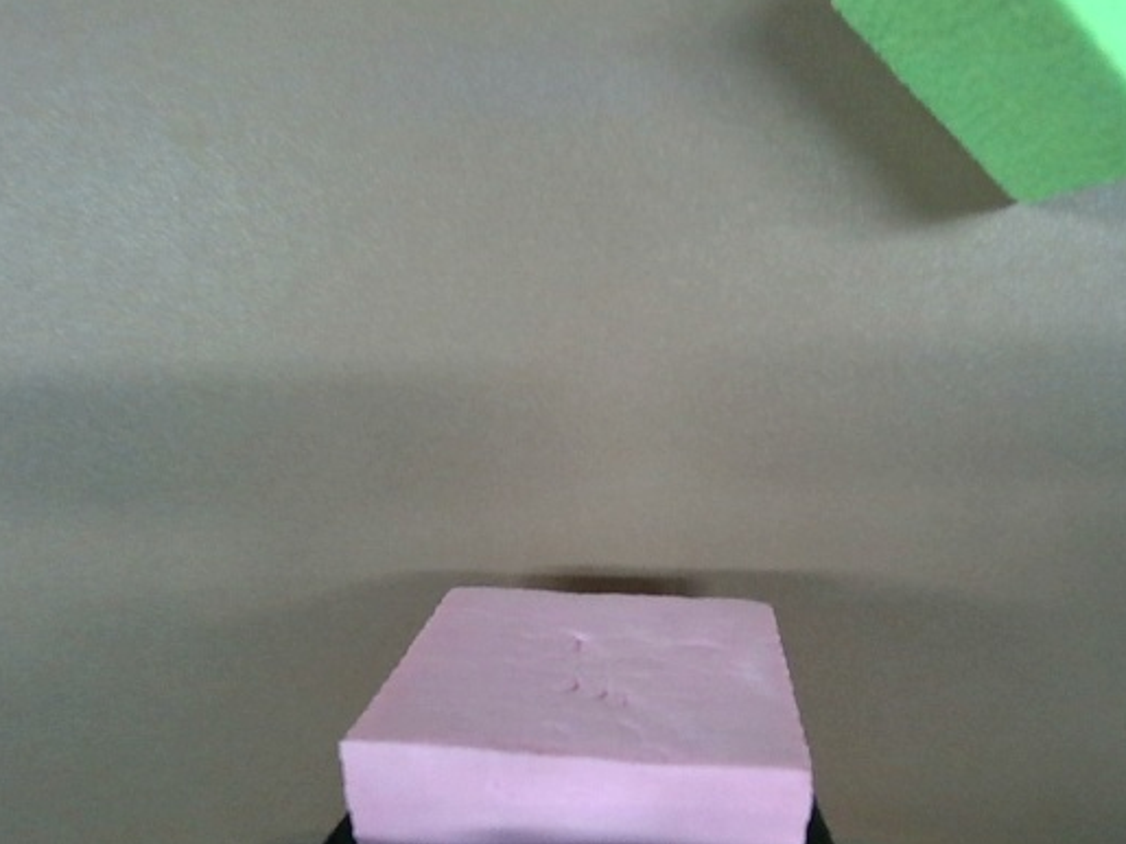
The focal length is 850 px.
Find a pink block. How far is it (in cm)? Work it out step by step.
Position in the image: (578, 770)
Edges: (348, 799), (810, 799)
Size in the image = 810 - 348 = 462 px
Actual size ≈ 6.5 cm
Depth = focal length * actual size / size in the image = 850 * 6.5 / 462 = 12.0 cm
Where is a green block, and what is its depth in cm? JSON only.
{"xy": [1072, 71], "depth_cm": 12.5}
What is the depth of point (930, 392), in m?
0.19
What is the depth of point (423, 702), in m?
0.13
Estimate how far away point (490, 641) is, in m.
0.15
